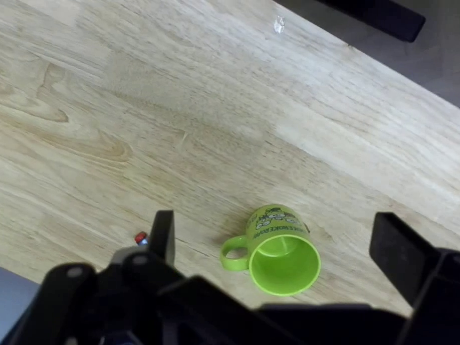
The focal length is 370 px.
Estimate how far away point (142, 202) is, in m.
0.527
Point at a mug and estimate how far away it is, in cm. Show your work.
Location: (285, 263)
Edges: (245, 227), (308, 288)
Span in the image = √((308 - 245)² + (288 - 227)²) = 88 px
Real span ≈ 11.0 cm
Depth = focal length × real span / span in the image = 370 × 11.0 / 88 = 46.2 cm
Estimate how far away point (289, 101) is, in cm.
47.5
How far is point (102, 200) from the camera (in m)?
0.528
